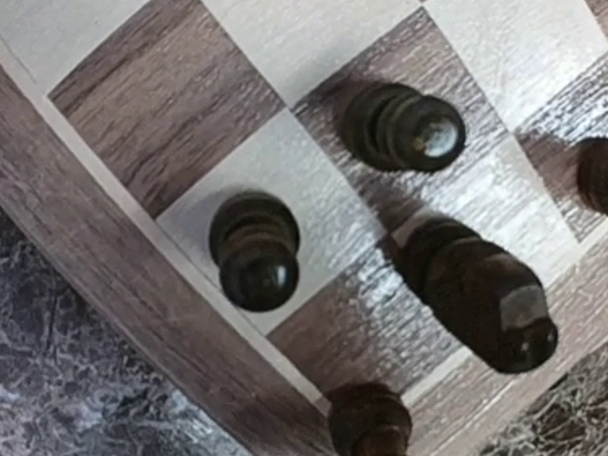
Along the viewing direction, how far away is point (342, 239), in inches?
4.0 inches

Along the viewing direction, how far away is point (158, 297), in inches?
3.9 inches

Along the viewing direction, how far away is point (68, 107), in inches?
3.5 inches

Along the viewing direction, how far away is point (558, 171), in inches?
4.1 inches

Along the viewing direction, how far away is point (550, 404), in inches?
5.8 inches

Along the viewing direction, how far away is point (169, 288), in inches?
3.9 inches

